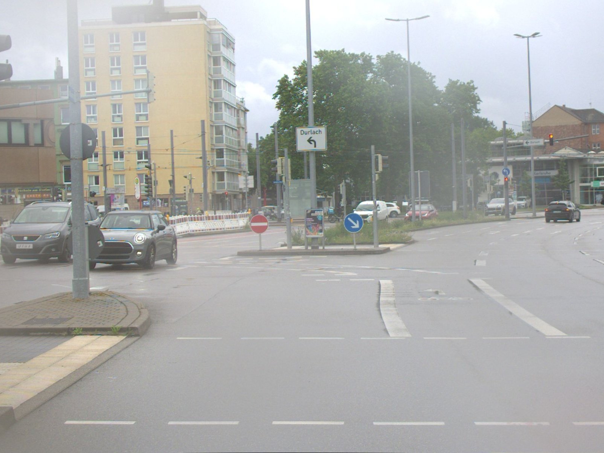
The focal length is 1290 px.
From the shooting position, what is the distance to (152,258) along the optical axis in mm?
31883

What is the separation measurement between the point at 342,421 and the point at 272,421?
0.51 metres

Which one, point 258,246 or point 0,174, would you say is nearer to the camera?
point 258,246

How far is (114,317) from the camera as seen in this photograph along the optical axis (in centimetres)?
1656

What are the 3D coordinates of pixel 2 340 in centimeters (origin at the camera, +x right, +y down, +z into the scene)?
(-342, 129, 1472)

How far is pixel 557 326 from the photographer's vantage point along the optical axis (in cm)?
1643

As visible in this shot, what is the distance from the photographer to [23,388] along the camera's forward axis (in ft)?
35.9

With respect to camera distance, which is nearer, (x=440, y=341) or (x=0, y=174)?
(x=440, y=341)

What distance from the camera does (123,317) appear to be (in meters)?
16.6

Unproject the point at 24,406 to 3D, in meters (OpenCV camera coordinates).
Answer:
(-2.14, 1.38, 9.97)

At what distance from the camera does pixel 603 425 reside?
9110 millimetres

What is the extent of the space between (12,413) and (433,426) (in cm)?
292

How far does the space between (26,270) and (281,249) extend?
11.1 m

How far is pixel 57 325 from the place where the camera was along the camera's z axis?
15.6m

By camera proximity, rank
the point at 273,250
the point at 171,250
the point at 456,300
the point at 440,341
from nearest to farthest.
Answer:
the point at 440,341 → the point at 456,300 → the point at 171,250 → the point at 273,250

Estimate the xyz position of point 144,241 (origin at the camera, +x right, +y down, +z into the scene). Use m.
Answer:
(-3.91, 0.37, 31.95)

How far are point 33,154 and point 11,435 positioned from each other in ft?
186

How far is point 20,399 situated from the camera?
33.6ft

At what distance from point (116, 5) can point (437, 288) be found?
1245cm

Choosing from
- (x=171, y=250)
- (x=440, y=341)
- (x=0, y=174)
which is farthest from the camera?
(x=0, y=174)

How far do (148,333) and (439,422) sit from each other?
637 cm

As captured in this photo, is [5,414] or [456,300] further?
[456,300]

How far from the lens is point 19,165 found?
6347 cm
